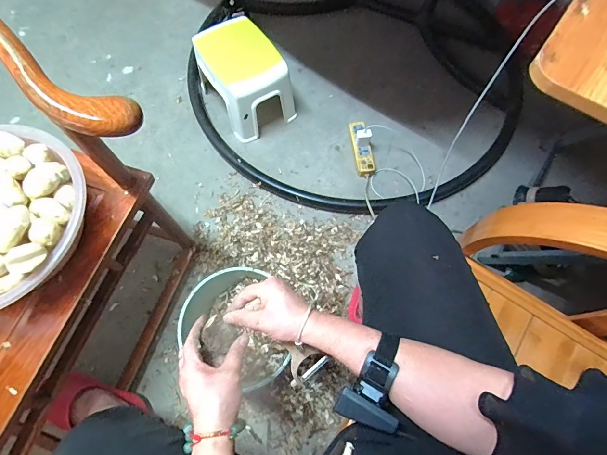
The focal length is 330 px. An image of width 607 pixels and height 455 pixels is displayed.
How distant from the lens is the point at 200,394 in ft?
1.21

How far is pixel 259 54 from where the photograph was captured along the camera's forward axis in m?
0.99

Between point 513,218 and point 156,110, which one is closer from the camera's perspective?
point 513,218

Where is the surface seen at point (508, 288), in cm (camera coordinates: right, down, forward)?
(34.6, 10.3, 56.5)

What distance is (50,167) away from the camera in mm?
503

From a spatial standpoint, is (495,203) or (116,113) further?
(495,203)

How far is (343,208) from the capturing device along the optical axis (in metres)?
1.01

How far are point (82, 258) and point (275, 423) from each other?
0.57 m

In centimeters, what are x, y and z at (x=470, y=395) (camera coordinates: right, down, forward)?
(16.5, 16.7, 33.2)

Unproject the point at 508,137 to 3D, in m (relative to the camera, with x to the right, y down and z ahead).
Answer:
(0.691, -0.304, 1.126)

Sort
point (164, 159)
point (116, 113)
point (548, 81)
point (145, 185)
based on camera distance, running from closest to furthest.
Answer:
point (548, 81)
point (116, 113)
point (145, 185)
point (164, 159)

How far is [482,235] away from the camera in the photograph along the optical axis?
0.56 meters

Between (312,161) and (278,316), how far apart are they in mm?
757

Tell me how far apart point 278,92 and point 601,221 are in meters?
0.85

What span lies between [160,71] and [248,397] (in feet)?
3.68

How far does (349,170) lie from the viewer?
1066 mm

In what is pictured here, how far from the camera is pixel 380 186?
105.8 centimetres

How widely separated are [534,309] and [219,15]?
1.38 meters

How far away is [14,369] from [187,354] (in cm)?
30.1

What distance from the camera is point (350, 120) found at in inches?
44.96

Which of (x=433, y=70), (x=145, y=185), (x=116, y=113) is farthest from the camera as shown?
(x=433, y=70)

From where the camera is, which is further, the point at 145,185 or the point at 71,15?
the point at 71,15

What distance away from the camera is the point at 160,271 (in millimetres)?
943
